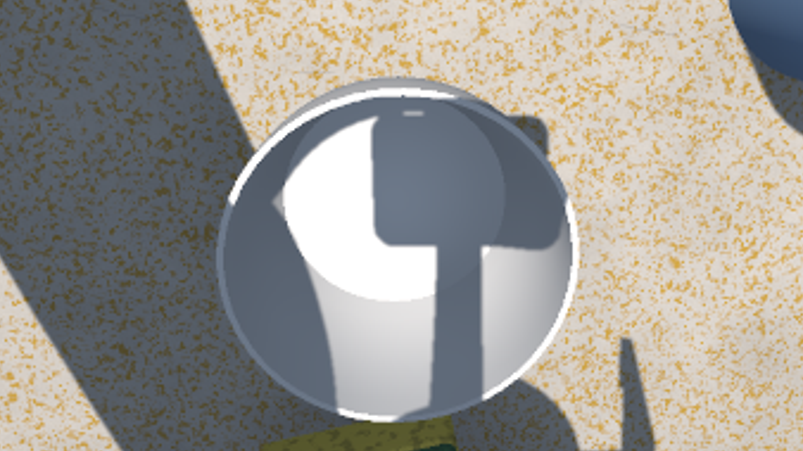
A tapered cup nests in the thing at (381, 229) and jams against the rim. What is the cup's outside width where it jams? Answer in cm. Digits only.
9.8
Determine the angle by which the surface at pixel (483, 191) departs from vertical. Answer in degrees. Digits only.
90
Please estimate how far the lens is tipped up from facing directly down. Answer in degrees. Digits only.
20
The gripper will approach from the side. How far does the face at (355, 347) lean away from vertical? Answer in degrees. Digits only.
11
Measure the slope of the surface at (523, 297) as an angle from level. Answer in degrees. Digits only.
82
